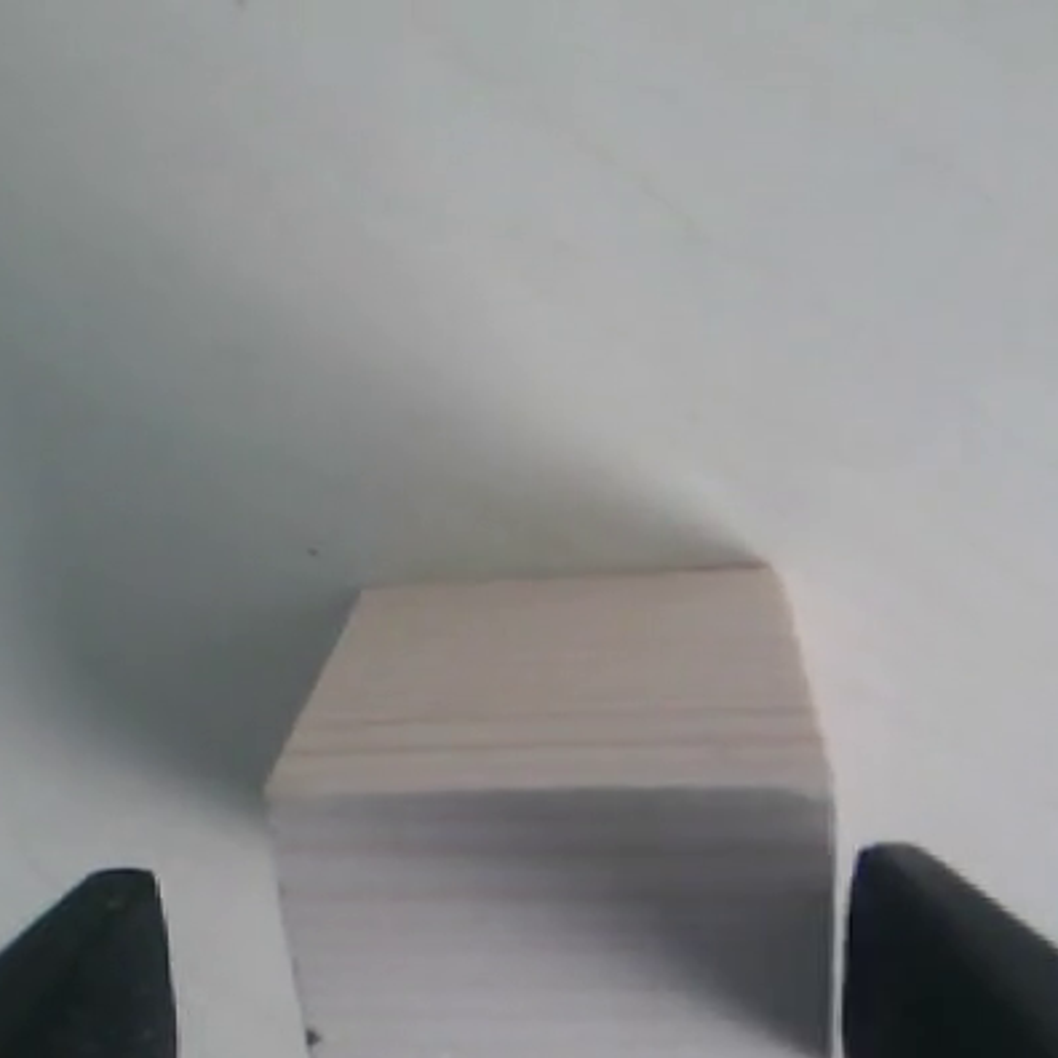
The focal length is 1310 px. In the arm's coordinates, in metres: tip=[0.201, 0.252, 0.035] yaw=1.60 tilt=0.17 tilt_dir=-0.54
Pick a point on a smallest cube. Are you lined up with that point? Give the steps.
Smallest cube: at (551, 794)
Where the gripper would land: (502, 960)
Gap right in the image ≈ 0.004 m
Gap up in the image ≈ 0.021 m
Image right, in the arm's axes = (cos(yaw), sin(yaw)) = (cos(1.60), sin(1.60)) = (-0.029, 1.000)
Image up, in the arm's axes = (-sin(yaw), cos(yaw)) = (-1.000, -0.029)
Move = gap right × image right + gap up × image up = 0.004 × (-0.029, 1.000) + 0.021 × (-1.000, -0.029) = (-0.021, 0.003) m
Goal = tip + move = (0.201, 0.252) + (-0.021, 0.003) = (0.180, 0.255) m
Distance to move = √((-0.021)² + 0.003²) = 0.021 m
Lined up (within 0.02 m)? 0.021 ≥ 0.02, so no
